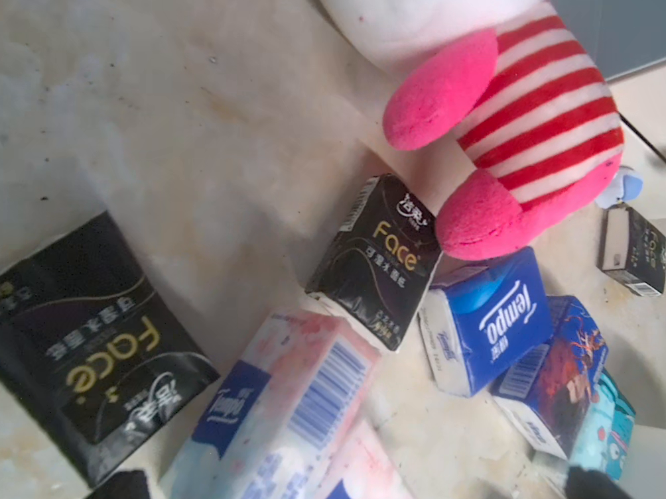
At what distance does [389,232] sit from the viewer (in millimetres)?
194

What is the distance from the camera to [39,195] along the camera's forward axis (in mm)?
153

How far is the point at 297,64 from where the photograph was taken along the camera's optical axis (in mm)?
201

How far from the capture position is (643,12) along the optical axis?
214mm

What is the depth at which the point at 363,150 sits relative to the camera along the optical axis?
218 mm

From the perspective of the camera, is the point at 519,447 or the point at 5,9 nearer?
the point at 5,9

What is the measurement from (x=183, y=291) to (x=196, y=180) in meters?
0.040

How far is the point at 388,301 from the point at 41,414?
12.3 cm

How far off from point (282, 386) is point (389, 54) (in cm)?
12.6

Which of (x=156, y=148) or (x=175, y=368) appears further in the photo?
(x=156, y=148)

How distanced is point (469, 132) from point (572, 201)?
5.0 centimetres

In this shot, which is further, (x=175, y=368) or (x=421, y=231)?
(x=421, y=231)

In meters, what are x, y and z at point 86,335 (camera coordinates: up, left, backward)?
(-0.024, 0.071, -0.137)

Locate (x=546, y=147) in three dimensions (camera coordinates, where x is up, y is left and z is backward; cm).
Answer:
(3.7, -8.4, -16.7)

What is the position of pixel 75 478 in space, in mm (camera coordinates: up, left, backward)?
(-71, 84, -155)

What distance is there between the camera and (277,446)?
13.6 cm

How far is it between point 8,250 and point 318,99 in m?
0.129

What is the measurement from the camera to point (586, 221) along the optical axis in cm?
31.9

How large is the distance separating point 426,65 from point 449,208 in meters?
0.058

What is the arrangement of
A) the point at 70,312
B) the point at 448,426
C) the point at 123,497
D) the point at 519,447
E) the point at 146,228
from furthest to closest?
the point at 519,447 → the point at 448,426 → the point at 146,228 → the point at 70,312 → the point at 123,497

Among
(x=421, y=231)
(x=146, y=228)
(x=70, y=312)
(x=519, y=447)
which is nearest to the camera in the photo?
(x=70, y=312)

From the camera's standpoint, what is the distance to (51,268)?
0.441ft

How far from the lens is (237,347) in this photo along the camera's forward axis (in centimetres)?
18.3
